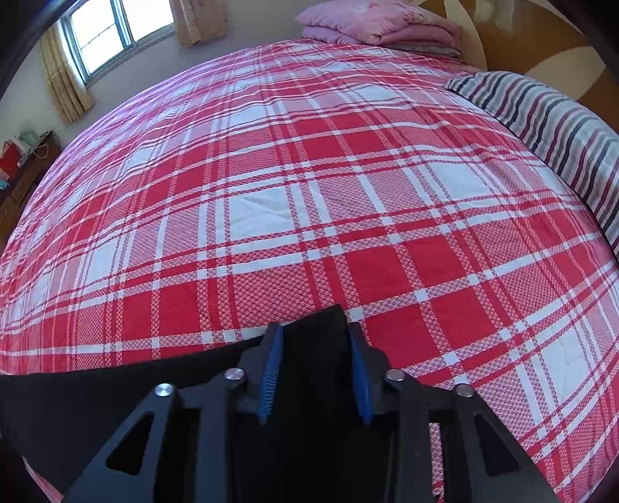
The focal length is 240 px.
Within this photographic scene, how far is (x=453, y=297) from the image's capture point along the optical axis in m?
0.117

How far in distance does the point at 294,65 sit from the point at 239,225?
43.7 cm

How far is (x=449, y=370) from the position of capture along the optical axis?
0.320ft

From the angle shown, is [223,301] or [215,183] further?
[215,183]

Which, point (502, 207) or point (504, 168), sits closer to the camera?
point (502, 207)

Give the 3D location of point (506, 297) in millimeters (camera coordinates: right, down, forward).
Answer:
(120, 19, 110)

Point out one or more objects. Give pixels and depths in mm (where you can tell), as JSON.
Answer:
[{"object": "plaid cover", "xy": [309, 193], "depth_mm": 165}, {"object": "wooden headboard", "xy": [542, 39]}, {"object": "folded pink blanket", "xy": [379, 23]}, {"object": "pants", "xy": [115, 391]}, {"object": "striped pillow", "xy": [549, 128]}]

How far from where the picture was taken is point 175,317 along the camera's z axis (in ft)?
0.421

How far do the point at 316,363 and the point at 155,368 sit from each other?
9.6 centimetres

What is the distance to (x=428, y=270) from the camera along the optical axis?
0.128 metres

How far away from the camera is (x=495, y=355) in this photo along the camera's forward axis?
0.094 meters

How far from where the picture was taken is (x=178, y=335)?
0.403 feet

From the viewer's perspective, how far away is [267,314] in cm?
12.5

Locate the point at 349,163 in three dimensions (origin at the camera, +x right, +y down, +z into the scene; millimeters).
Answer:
(31, -83, 177)

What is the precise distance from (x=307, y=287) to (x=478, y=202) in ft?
0.478

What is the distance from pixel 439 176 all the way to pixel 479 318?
11.6 centimetres

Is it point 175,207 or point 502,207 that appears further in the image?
point 175,207

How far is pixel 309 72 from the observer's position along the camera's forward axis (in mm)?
312
